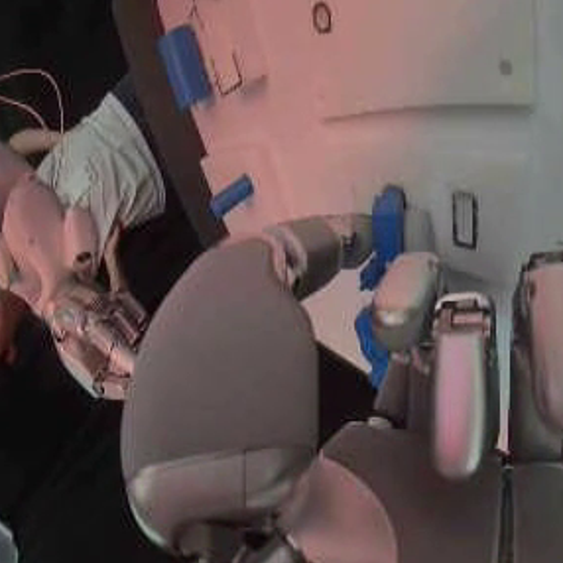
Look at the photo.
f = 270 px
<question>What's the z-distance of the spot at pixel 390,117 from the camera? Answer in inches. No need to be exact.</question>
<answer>4 inches</answer>
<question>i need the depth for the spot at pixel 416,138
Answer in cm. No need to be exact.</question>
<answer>10 centimeters</answer>
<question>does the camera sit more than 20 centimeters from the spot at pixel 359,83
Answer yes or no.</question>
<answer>no</answer>
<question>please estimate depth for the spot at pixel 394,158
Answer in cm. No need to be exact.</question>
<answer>11 centimeters</answer>
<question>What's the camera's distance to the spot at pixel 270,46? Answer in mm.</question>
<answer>145 millimeters</answer>
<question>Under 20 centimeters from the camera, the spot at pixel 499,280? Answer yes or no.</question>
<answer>yes</answer>
